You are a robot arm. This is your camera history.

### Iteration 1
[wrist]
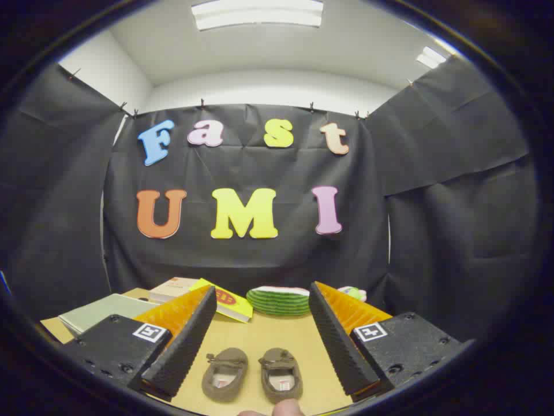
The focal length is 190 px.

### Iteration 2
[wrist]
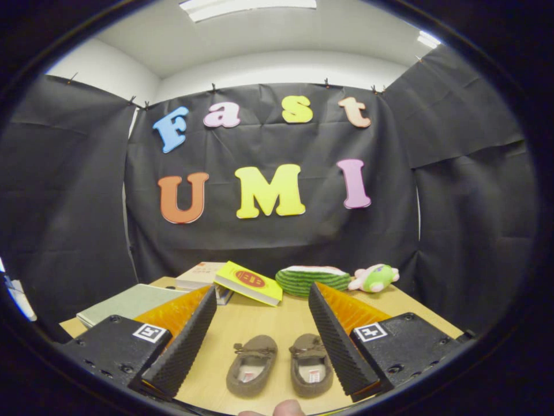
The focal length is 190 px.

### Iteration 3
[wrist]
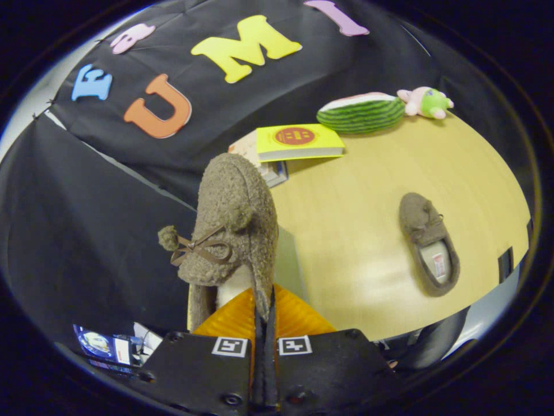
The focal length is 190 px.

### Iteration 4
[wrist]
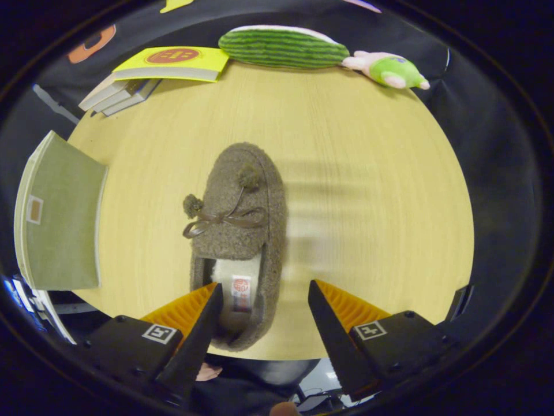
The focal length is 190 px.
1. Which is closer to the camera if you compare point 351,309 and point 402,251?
point 351,309
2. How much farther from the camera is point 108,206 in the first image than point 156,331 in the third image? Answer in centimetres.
17.5cm
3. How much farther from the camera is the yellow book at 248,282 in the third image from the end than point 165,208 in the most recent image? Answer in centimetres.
37.5cm
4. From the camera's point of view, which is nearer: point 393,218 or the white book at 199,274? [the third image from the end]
the white book at 199,274
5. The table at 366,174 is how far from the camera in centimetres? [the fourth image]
23.6cm
